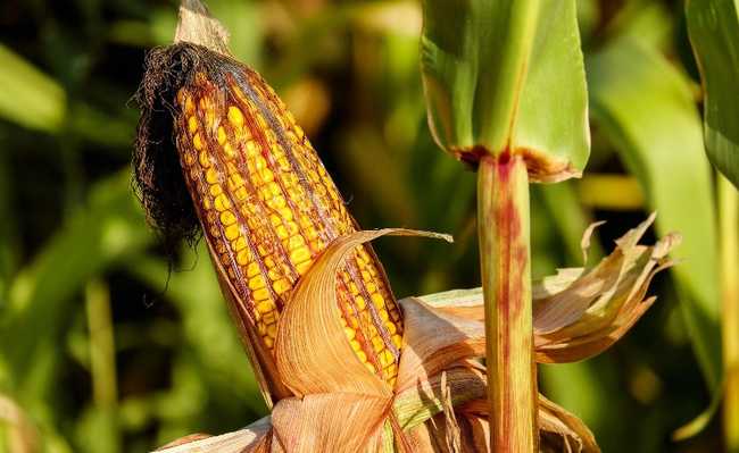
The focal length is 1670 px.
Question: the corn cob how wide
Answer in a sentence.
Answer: The breadth of the corn cob is about 0.060 metres.

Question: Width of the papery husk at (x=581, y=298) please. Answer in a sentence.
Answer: The width across the papery husk at (x=581, y=298) works out to 0.055 metres.

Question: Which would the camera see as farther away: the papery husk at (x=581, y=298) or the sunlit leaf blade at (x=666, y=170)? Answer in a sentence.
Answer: Seen from the camera, of the papery husk at (x=581, y=298) and the sunlit leaf blade at (x=666, y=170) the further one is the sunlit leaf blade.

